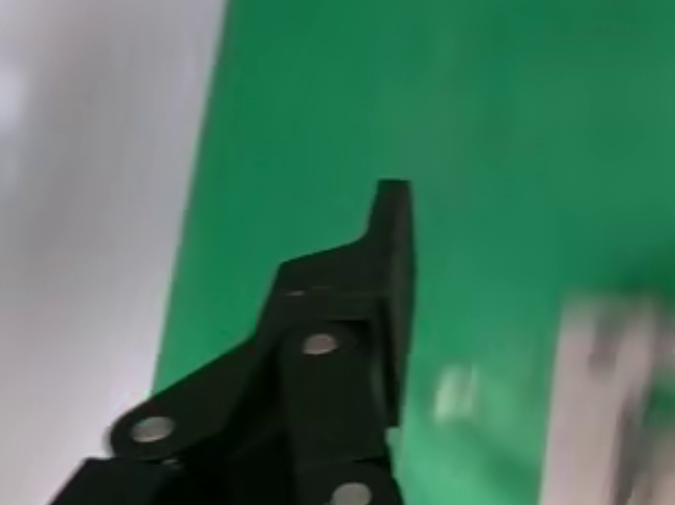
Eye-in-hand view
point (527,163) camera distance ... 308 mm
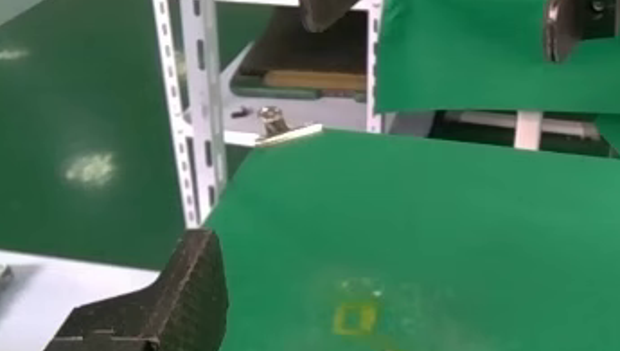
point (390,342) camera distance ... 582 mm
